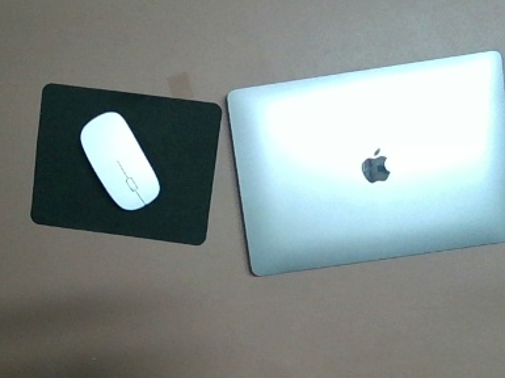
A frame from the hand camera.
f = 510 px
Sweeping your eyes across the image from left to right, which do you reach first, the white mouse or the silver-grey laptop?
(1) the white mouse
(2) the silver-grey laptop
(1)
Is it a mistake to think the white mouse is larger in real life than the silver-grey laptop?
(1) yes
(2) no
(1)
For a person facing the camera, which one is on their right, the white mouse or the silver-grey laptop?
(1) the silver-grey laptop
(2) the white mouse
(2)
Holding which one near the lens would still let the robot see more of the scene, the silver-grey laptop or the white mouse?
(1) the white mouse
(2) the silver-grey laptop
(1)
